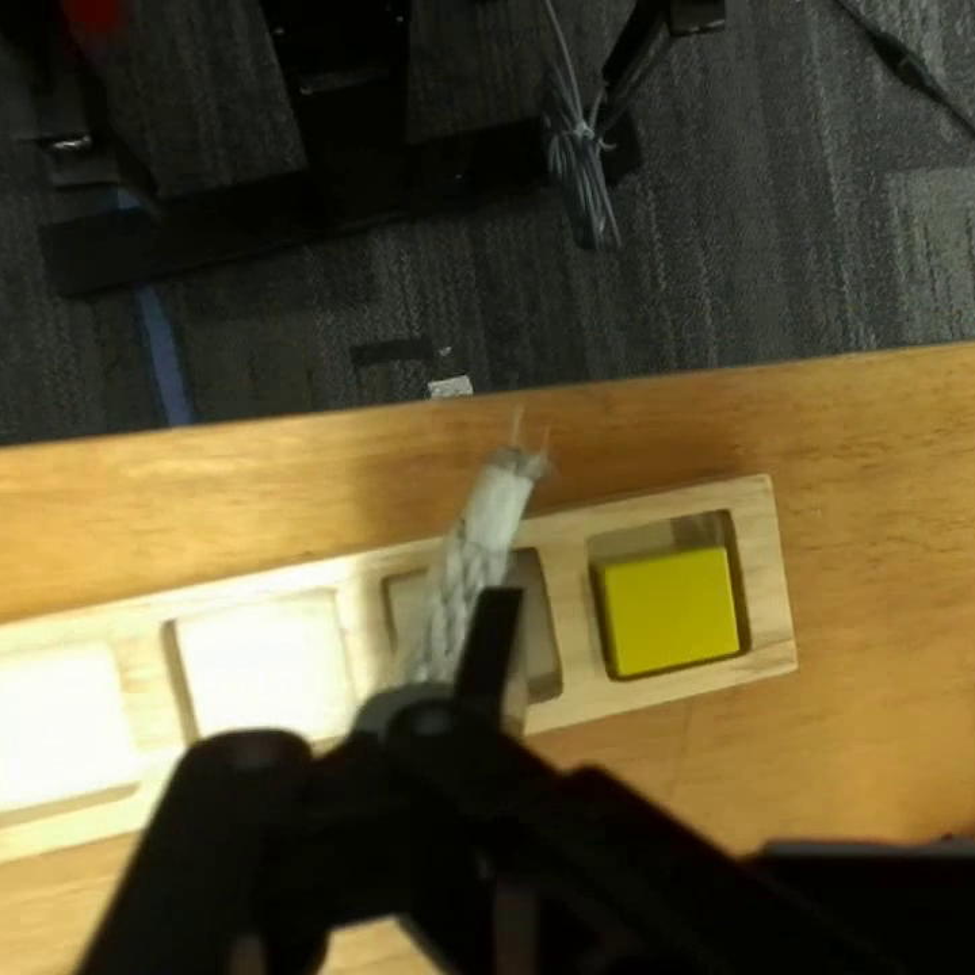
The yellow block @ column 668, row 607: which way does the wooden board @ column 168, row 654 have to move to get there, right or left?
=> right
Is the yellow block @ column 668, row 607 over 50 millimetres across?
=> no
